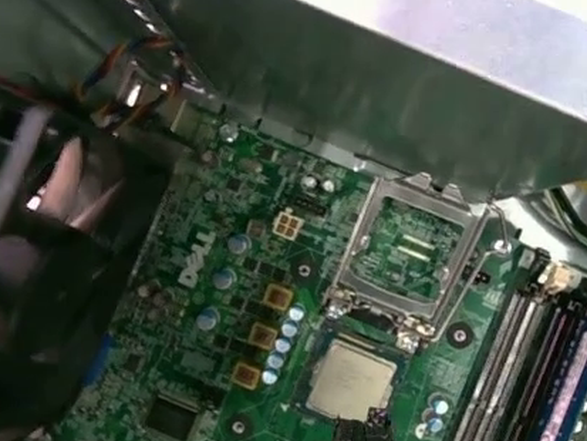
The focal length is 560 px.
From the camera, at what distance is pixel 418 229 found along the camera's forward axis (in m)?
0.25

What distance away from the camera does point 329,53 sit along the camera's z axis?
138 mm

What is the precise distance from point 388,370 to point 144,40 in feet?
0.54

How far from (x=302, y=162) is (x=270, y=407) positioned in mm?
110

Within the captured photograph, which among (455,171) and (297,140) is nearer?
(455,171)

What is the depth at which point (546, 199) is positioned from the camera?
0.25 m

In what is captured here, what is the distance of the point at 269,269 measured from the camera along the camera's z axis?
25.3 centimetres

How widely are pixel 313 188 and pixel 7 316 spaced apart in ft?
0.46

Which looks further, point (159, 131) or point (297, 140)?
point (297, 140)

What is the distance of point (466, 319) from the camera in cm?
24.8

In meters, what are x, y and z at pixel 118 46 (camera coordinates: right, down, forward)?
(-0.053, -0.053, 0.173)

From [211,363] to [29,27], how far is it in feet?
0.51

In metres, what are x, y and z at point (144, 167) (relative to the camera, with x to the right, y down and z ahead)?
(-0.048, -0.017, 0.186)

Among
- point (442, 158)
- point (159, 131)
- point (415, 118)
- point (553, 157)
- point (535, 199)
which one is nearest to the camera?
point (553, 157)

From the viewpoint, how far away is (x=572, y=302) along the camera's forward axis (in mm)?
231

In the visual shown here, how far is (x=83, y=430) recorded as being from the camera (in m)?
0.26

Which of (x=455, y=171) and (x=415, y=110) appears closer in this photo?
(x=415, y=110)

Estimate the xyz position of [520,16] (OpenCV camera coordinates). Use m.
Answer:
(0.046, -0.041, 0.110)

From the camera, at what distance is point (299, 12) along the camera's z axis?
120mm

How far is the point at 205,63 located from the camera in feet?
0.68

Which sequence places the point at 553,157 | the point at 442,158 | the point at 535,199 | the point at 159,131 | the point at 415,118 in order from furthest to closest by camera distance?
the point at 535,199 → the point at 159,131 → the point at 442,158 → the point at 415,118 → the point at 553,157

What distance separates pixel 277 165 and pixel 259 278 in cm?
5.1

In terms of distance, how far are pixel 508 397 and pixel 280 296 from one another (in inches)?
4.33
